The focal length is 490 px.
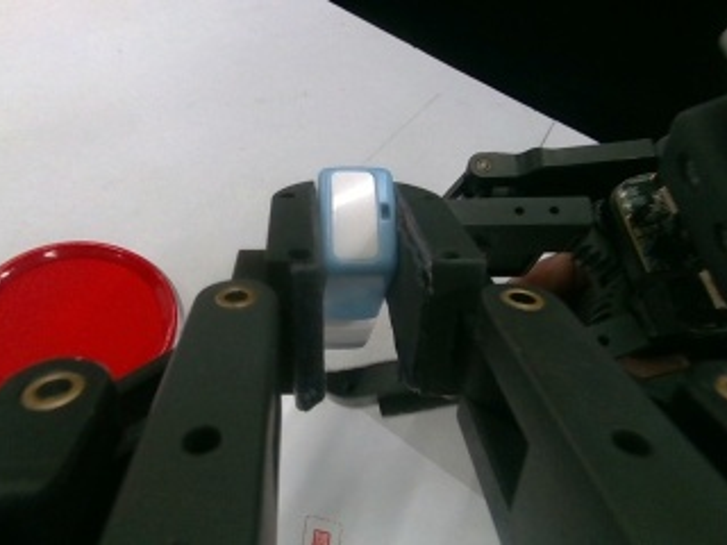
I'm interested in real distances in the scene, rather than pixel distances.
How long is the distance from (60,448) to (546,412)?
0.180 feet

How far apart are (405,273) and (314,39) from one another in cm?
38.5

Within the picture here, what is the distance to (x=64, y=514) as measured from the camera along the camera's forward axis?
0.049 metres

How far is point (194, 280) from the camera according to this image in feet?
0.725

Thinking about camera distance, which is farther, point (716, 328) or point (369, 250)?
point (716, 328)

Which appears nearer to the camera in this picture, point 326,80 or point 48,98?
point 48,98

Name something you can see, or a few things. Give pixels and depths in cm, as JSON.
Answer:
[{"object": "red dish", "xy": [69, 312], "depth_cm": 17.7}, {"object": "small blue-and-white stamp block", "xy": [355, 244], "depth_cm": 10.3}]

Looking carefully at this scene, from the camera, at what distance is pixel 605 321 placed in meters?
0.145

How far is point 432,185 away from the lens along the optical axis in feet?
1.095

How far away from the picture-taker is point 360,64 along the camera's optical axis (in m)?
0.415

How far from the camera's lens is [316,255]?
0.288ft

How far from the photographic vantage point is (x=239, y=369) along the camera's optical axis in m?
0.063

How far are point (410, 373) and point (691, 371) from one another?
0.144 feet

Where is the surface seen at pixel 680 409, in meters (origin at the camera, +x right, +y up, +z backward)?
(0.041, -0.018, -0.068)

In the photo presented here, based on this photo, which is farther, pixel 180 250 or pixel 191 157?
pixel 191 157

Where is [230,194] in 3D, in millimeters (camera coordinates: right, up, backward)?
(-74, 43, -266)

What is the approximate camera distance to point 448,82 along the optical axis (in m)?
0.442

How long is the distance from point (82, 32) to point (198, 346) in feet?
1.164
